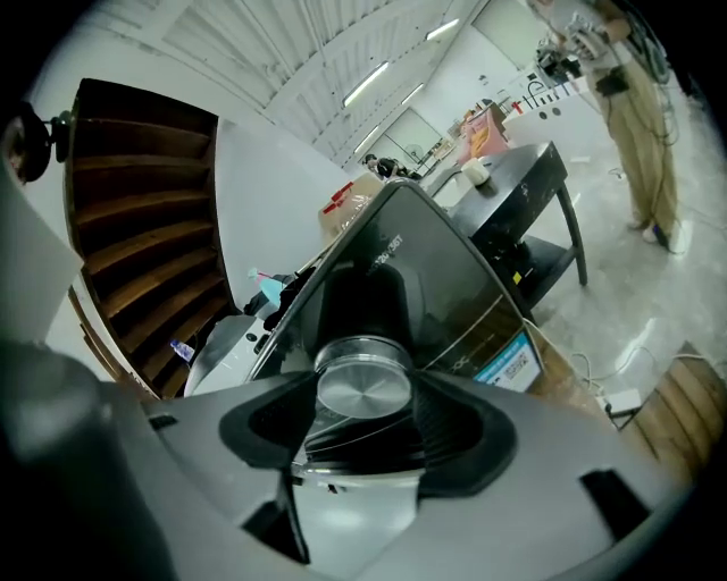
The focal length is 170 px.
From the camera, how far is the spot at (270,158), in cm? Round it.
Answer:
118 centimetres
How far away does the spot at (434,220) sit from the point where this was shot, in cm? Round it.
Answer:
8 centimetres
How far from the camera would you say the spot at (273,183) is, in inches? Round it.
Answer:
50 inches
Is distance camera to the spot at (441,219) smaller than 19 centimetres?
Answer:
yes
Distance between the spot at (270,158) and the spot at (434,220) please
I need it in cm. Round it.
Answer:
176 centimetres
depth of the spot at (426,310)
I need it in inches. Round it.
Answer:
4 inches
